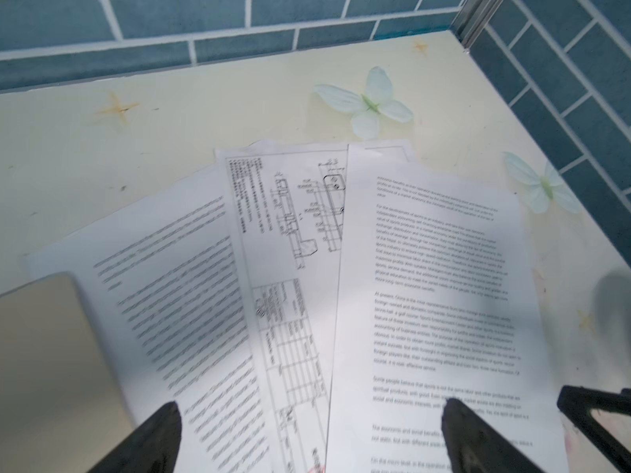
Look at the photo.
sensor-to-surface at [115, 133] distance (m)	0.226
the surface at [445, 25] depth (from camera) (m)	0.449
camera range to the surface at [115, 120] (m)	0.231
camera-nearest of the surface at [617, 189] and the surface at [188, 98]	surface at [188, 98]
